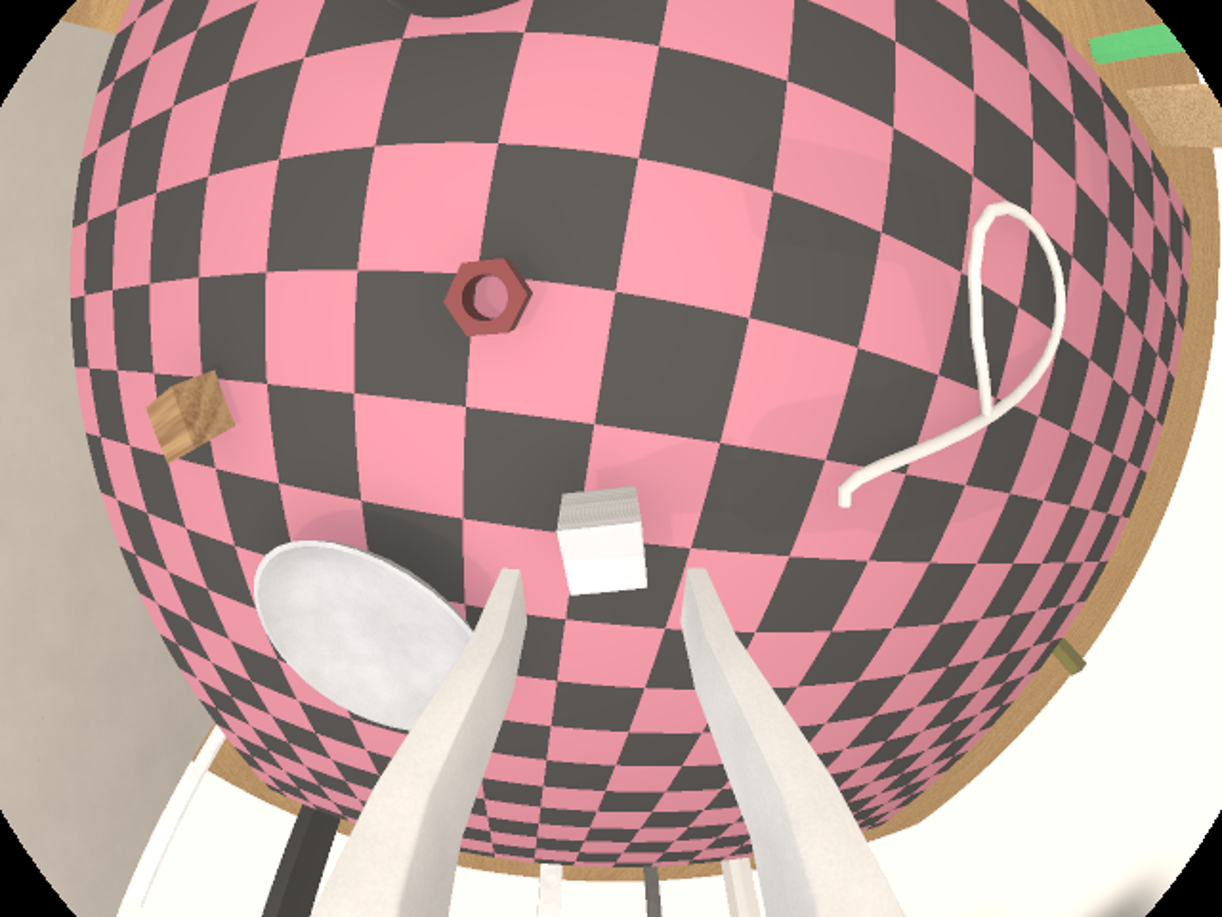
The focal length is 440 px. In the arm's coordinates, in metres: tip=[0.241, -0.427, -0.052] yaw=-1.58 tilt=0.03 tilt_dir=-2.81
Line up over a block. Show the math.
Block: pixel (602, 541)
Spot straight below the gripper: (602, 539)
Error right in the picture ≈ -0.001 m
Error up in the picture ≈ -0.001 m
Picture right, in the arm's axes = (cos(yaw), sin(yaw)) = (cos(-1.58), sin(-1.58)) = (-0.009, -1.000)
Picture up, in the arm's axes = (-sin(yaw), cos(yaw)) = (1.000, -0.009)
Move = error right * picture right + error up * picture up = -0.001 * (-0.009, -1.000) + (-0.001) * (1.000, -0.009) = (-0.001, 0.001) m
Target = tip + move = (0.241, -0.427) + (-0.001, 0.001) = (0.240, -0.426) m
Distance to move = sqrt((-0.001)^2 + 0.001^2) = 0.001 m
Lined up already (within 0.02 m)? 0.001 < 0.02, so yes
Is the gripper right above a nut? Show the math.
Nut: pixel (464, 297)
Spot straight below the gripper: (602, 539)
Error right in the picture ≈ -0.048 m
Error up in the picture ≈ 0.084 m
Picture right, in the arm's axes = (cos(yaw), sin(yaw)) = (cos(-1.58), sin(-1.58)) = (-0.009, -1.000)
Picture up, in the arm's axes = (-sin(yaw), cos(yaw)) = (1.000, -0.009)
Move = error right * picture right + error up * picture up = -0.048 * (-0.009, -1.000) + 0.084 * (1.000, -0.009) = (0.084, 0.047) m
Target = tip + move = (0.241, -0.427) + (0.084, 0.047) = (0.325, -0.380) m
Distance to move = sqrt(0.084^2 + 0.047^2) = 0.096 m
Lined up (within 0.02 m)? 0.096 >= 0.02, so no
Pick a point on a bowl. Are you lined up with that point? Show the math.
Bowl: pixel (359, 627)
Spot straight below the gripper: (602, 539)
Error right in the picture ≈ -0.138 m
Error up in the picture ≈ -0.082 m
Picture right, in the arm's axes = (cos(yaw), sin(yaw)) = (cos(-1.58), sin(-1.58)) = (-0.009, -1.000)
Picture up, in the arm's axes = (-sin(yaw), cos(yaw)) = (1.000, -0.009)
Move = error right * picture right + error up * picture up = -0.138 * (-0.009, -1.000) + (-0.082) * (1.000, -0.009) = (-0.081, 0.139) m
Target = tip + move = (0.241, -0.427) + (-0.081, 0.139) = (0.160, -0.288) m
Distance to move = sqrt((-0.081)^2 + 0.139^2) = 0.161 m
Lined up (within 0.02 m)? 0.161 >= 0.02, so no
